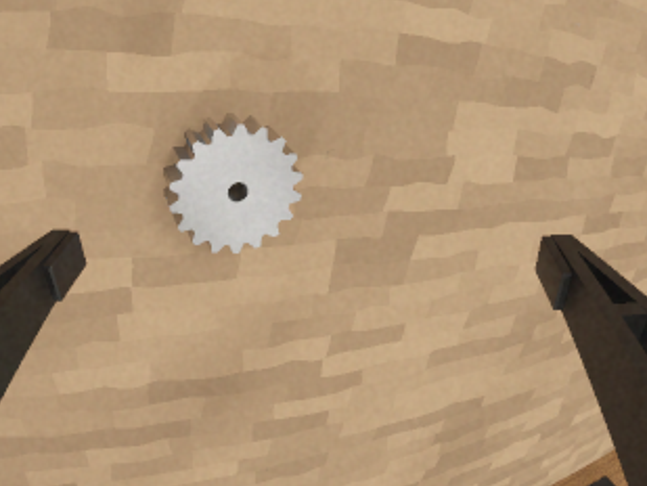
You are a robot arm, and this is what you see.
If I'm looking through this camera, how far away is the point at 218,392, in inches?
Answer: 7.5
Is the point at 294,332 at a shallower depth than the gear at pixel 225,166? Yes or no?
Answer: No.
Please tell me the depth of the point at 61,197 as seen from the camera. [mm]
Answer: 136
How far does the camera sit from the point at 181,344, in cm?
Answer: 17.4
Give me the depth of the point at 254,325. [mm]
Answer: 183
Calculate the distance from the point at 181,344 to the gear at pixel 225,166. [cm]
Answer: 6.7
